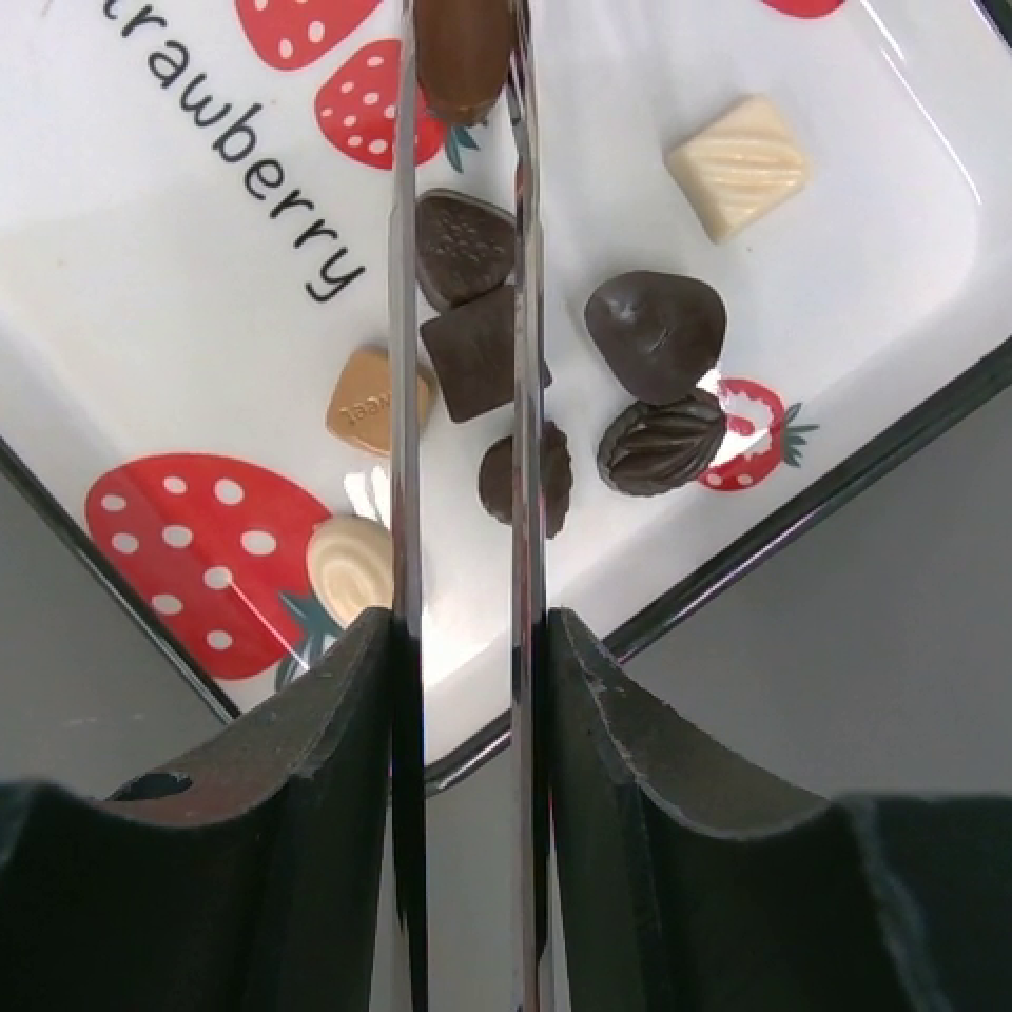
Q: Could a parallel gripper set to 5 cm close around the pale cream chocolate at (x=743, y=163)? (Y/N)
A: Y.
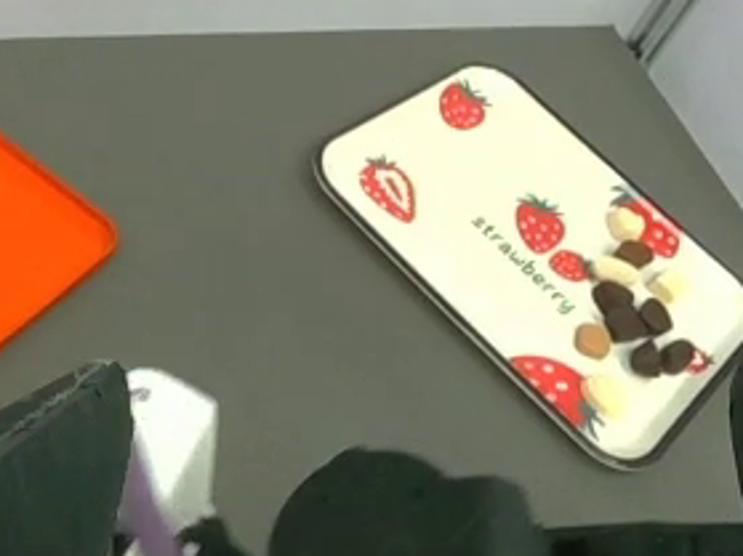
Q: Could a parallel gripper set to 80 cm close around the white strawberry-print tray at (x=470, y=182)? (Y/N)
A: Y.
